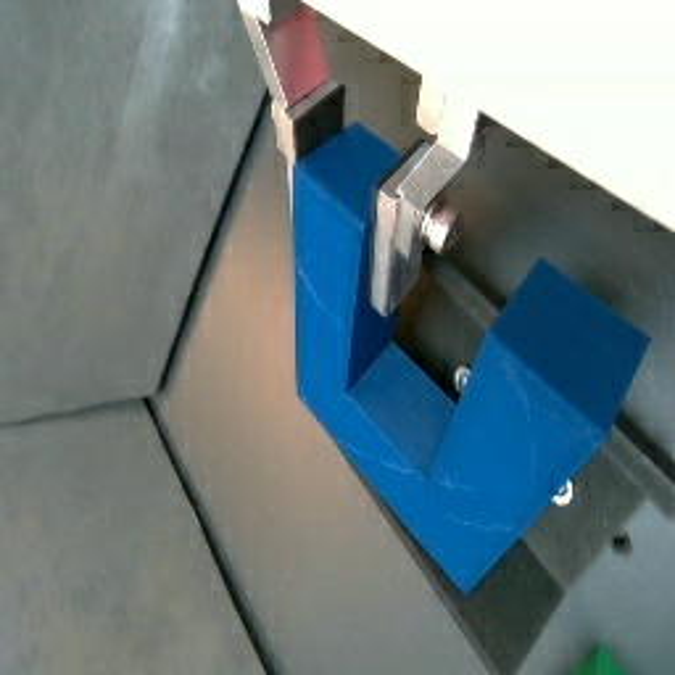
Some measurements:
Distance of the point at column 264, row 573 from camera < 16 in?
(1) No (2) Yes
(2)

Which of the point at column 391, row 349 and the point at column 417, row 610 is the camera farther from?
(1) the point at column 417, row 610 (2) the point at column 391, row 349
(1)

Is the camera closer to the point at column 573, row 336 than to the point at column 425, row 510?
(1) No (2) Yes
(2)

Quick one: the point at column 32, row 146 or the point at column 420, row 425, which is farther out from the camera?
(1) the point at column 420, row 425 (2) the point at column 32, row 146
(2)

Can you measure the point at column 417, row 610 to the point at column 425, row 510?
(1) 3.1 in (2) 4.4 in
(1)

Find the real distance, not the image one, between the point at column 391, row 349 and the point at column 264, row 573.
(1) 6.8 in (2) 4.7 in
(1)

